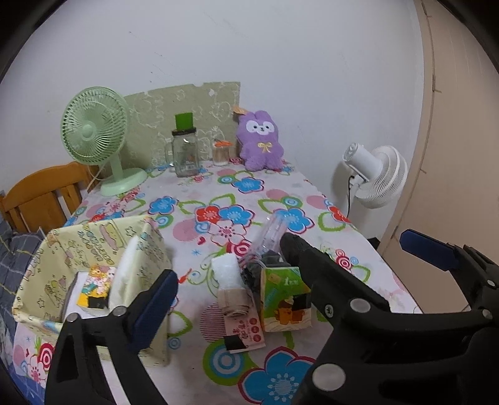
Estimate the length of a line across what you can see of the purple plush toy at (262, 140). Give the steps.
Real size ≈ 11.8 cm
Endpoints: (241, 145), (278, 137)
Apparent size = √((278 − 241)² + (145 − 137)²) = 38 px
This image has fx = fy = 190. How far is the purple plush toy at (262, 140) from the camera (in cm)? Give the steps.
Distance = focal length × real size / apparent size = 190 × 11.8 / 38 = 59.0 cm
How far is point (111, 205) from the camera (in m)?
0.417
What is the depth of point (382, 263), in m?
0.273
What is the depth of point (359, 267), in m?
0.269
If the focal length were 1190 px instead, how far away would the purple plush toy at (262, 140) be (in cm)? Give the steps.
Distance = focal length × real size / apparent size = 1190 × 11.8 / 38 = 369.5 cm
